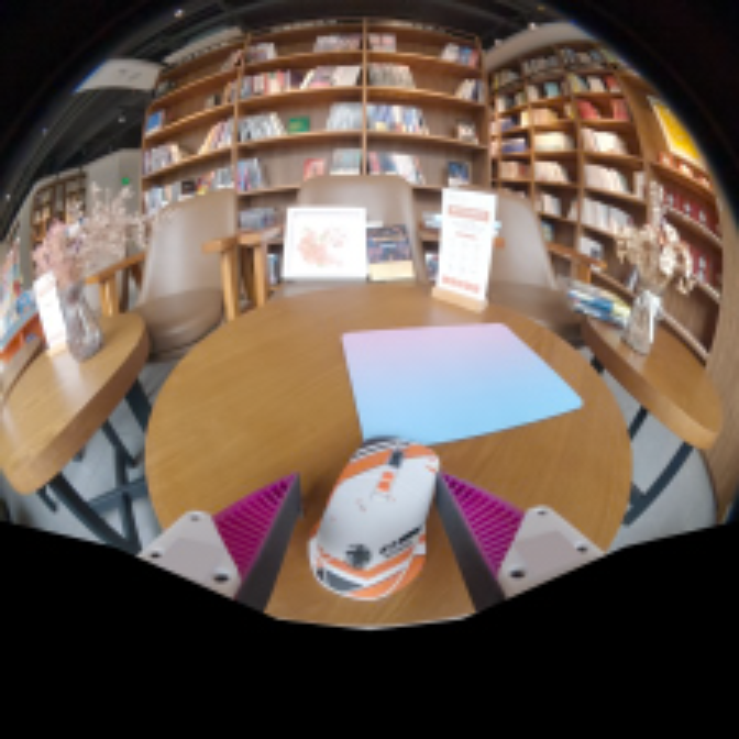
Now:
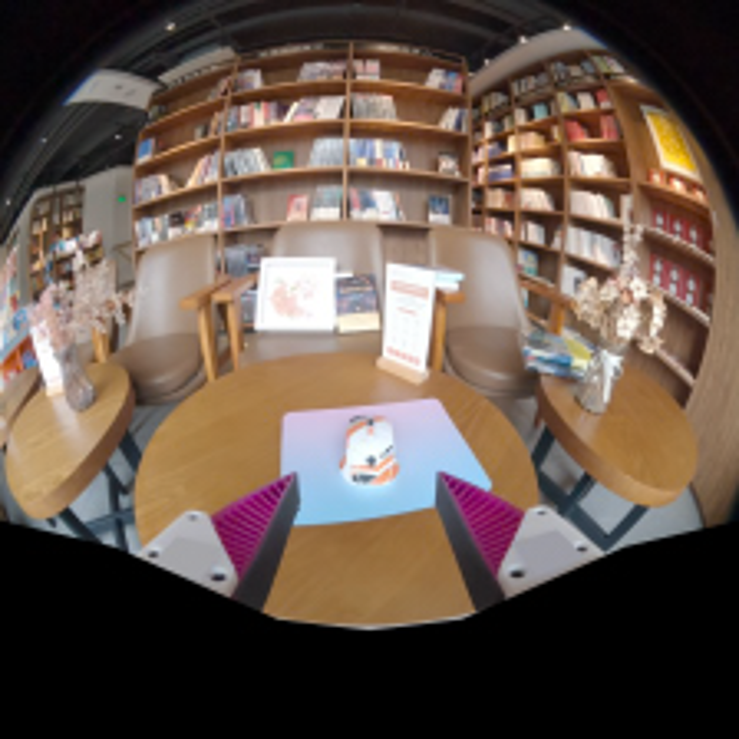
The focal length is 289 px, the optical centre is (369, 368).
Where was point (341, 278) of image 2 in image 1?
[371, 228]
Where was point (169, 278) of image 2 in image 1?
[186, 234]
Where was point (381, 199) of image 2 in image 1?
[400, 163]
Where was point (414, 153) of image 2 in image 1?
[432, 120]
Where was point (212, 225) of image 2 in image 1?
[228, 187]
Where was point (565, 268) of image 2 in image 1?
[582, 239]
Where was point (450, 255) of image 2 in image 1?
hidden
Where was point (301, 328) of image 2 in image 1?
[331, 276]
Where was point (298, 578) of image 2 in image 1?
hidden
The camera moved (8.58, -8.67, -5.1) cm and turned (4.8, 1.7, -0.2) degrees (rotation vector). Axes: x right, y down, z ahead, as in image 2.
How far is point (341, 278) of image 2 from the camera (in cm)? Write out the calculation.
In image 1: (371, 228)
Lens distortion: too large to triangulate
Estimated depth ≈ 103.4 cm
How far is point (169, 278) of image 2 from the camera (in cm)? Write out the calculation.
In image 1: (186, 234)
Lens distortion: too large to triangulate
Estimated depth ≈ 96.7 cm
